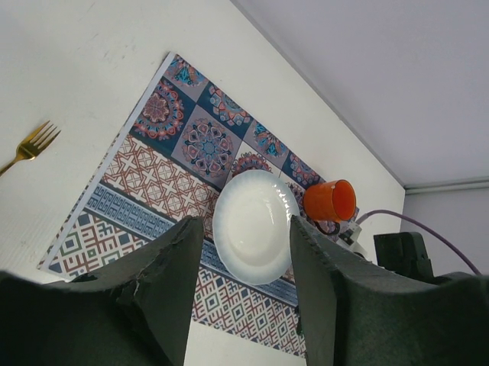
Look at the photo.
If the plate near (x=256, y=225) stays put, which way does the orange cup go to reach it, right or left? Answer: left
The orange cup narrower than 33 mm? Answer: no
